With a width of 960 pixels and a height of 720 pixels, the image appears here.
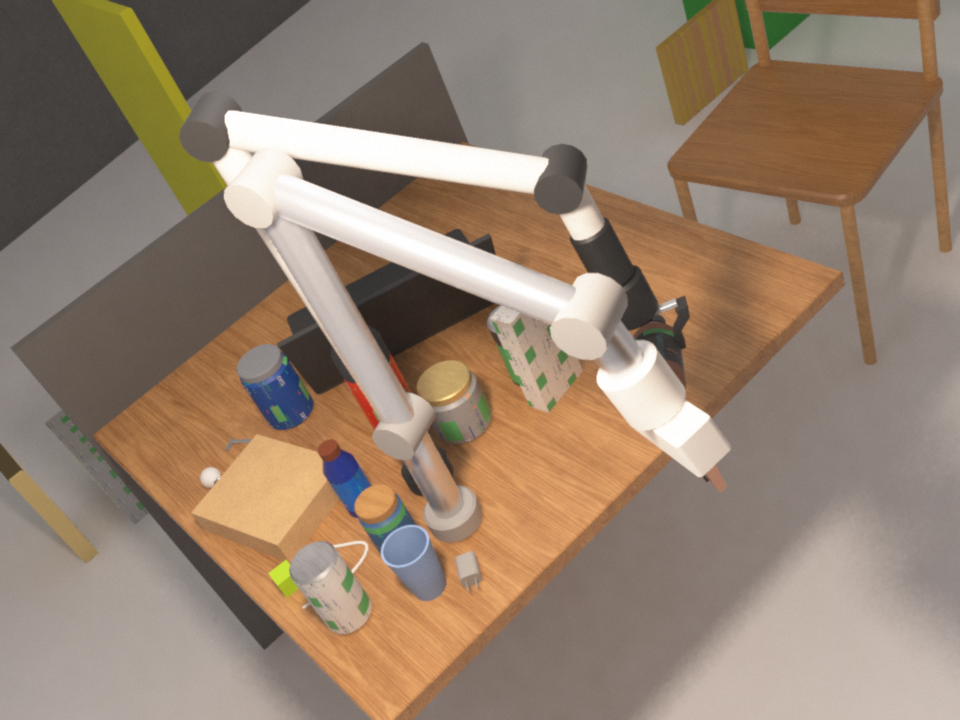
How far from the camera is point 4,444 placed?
331.4 cm

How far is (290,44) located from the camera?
4.703 meters

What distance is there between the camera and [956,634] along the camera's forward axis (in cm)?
194.2

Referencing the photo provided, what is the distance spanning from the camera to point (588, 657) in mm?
2151

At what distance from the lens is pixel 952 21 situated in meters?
3.237

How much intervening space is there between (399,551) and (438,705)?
2.708 feet

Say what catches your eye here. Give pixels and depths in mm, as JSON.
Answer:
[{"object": "bulb", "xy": [210, 477], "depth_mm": 1761}, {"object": "bottle", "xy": [343, 474], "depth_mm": 1571}]

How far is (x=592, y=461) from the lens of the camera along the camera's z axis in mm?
1557

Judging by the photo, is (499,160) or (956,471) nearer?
(499,160)

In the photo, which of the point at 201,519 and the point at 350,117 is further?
the point at 350,117

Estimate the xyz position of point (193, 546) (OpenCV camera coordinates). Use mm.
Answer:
(-559, 364, 2215)

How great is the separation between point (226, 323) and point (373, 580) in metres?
0.734

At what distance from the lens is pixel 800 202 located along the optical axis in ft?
9.490

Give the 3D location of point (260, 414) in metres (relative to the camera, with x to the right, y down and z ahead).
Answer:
(-0.363, 0.090, 1.876)

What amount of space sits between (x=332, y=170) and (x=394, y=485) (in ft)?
2.373

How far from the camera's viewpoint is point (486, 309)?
6.149ft

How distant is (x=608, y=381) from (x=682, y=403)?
0.266 feet

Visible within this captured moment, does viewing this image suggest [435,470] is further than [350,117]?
No
